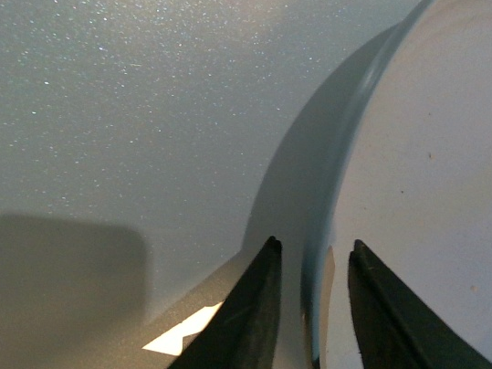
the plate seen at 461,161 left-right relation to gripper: Right
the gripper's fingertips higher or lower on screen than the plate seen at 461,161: Lower
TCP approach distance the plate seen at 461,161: 44 mm
